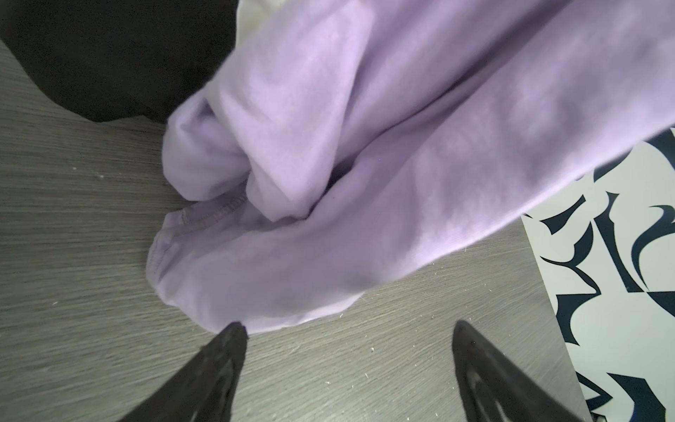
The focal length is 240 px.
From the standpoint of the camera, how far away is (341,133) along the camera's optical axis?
0.109 metres

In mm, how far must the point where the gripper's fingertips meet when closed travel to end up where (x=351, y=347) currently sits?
188

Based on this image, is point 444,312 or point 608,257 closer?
point 444,312

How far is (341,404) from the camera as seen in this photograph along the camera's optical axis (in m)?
0.231

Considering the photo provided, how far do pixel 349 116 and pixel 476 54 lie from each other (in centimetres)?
5.2

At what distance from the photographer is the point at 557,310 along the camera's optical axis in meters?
0.630

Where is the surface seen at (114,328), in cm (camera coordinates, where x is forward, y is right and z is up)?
(16.0, -15.4, -7.9)

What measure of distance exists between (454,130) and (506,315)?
1.710 feet

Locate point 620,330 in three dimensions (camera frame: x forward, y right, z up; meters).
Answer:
(0.550, 0.650, -0.278)

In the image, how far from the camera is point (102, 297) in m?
0.161

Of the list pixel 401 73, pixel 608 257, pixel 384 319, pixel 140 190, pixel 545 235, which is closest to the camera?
pixel 401 73

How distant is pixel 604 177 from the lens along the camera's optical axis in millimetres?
573

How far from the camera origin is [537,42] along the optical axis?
0.227 feet

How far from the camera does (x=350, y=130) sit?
11.1 centimetres

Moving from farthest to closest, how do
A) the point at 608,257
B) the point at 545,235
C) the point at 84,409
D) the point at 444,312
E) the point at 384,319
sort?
the point at 545,235 → the point at 608,257 → the point at 444,312 → the point at 384,319 → the point at 84,409

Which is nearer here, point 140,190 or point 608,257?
point 140,190

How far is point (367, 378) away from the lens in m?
0.255

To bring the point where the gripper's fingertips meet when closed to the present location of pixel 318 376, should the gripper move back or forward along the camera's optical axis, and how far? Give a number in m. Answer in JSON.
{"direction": "forward", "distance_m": 0.133}

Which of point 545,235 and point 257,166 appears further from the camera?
point 545,235

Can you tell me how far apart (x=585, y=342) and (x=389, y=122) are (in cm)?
84.2

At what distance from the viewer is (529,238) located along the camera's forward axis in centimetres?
68.0

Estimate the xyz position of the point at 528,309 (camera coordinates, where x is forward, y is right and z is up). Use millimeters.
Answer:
(528, 416, -220)

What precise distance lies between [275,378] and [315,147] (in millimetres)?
201

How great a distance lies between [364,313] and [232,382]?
0.213 metres

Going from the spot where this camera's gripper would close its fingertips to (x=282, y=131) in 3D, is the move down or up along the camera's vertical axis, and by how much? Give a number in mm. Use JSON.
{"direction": "up", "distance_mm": 79}

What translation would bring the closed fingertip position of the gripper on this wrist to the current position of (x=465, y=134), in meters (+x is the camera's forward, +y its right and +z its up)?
(-0.013, 0.043, 0.073)

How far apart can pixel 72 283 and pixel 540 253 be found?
2.929 ft
